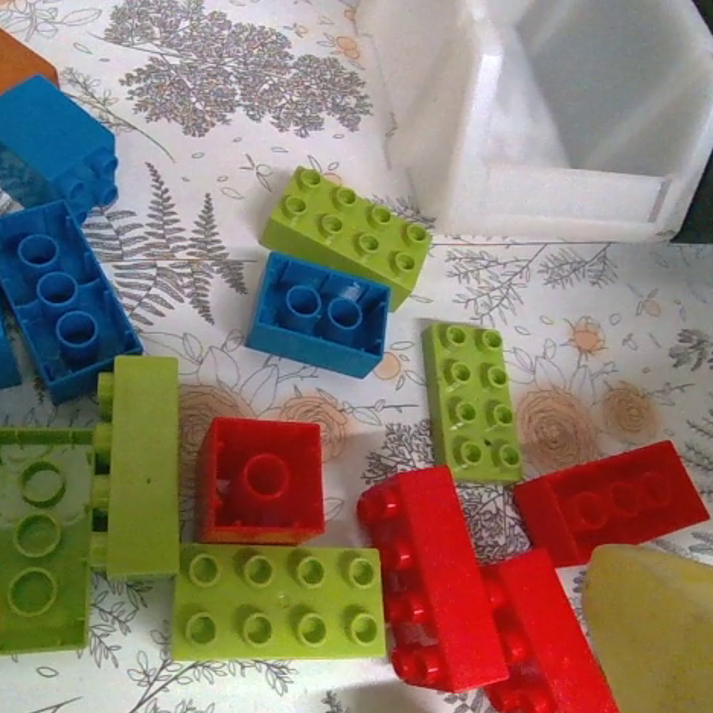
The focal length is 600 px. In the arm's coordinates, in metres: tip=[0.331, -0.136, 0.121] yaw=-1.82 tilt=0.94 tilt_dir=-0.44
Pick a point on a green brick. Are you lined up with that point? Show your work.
Green brick: at (249, 601)
Where the gripper would land if lowered straight down: (209, 618)
Error right in the image ≈ 0.012 m
Error up in the image ≈ 0.005 m
Image right, in the arm's axes = (cos(yaw), sin(yaw)) = (cos(-1.82), sin(-1.82)) = (-0.247, -0.969)
Image up, in the arm's axes = (-sin(yaw), cos(yaw)) = (0.969, -0.247)
Move = error right × image right + error up × image up = 0.012 × (-0.247, -0.969) + 0.005 × (0.969, -0.247) = (0.002, -0.013) m
Target = tip + move = (0.331, -0.136) + (0.002, -0.013) = (0.333, -0.149) m
Distance to move = √(0.002² + (-0.013)²) = 0.013 m
Lined up (within 0.02 m)? 0.013 < 0.02, so yes
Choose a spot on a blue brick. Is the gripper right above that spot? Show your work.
Blue brick: at (320, 317)
Where the gripper would land if lowered straight down: (209, 618)
Error right in the image ≈ 0.037 m
Error up in the image ≈ 0.104 m
Image right, in the arm's axes = (cos(yaw), sin(yaw)) = (cos(-1.82), sin(-1.82)) = (-0.247, -0.969)
Image up, in the arm's axes = (-sin(yaw), cos(yaw)) = (0.969, -0.247)
Move = error right × image right + error up × image up = 0.037 × (-0.247, -0.969) + 0.104 × (0.969, -0.247) = (0.092, -0.062) m
Target = tip + move = (0.331, -0.136) + (0.092, -0.062) = (0.423, -0.198) m
Distance to move = √(0.092² + (-0.062)²) = 0.111 m
Lined up (within 0.02 m)? 0.111 ≥ 0.02, so no
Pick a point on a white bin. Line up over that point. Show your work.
White bin: at (561, 119)
Where the gripper would land if lowered straight down: (209, 618)
Error right in the image ≈ 0.185 m
Error up in the image ≈ 0.255 m
Image right, in the arm's axes = (cos(yaw), sin(yaw)) = (cos(-1.82), sin(-1.82)) = (-0.247, -0.969)
Image up, in the arm's axes = (-sin(yaw), cos(yaw)) = (0.969, -0.247)
Move = error right × image right + error up × image up = 0.185 × (-0.247, -0.969) + 0.255 × (0.969, -0.247) = (0.201, -0.242) m
Target = tip + move = (0.331, -0.136) + (0.201, -0.242) = (0.532, -0.378) m
Distance to move = √(0.201² + (-0.242)²) = 0.315 m
Already lined up (within 0.02 m)? 0.315 ≥ 0.02, so no
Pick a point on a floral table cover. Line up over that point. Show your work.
Floral table cover: at (631, 342)
Where the gripper would land if lowered straight down: (209, 618)
Error right in the image ≈ 0.196 m
Error up in the image ≈ 0.122 m
Image right, in the arm's axes = (cos(yaw), sin(yaw)) = (cos(-1.82), sin(-1.82)) = (-0.247, -0.969)
Image up, in the arm's axes = (-sin(yaw), cos(yaw)) = (0.969, -0.247)
Move = error right × image right + error up × image up = 0.196 × (-0.247, -0.969) + 0.122 × (0.969, -0.247) = (0.070, -0.220) m
Target = tip + move = (0.331, -0.136) + (0.070, -0.220) = (0.401, -0.356) m
Distance to move = √(0.070² + (-0.220)²) = 0.231 m
Already lined up (within 0.02 m)? 0.231 ≥ 0.02, so no
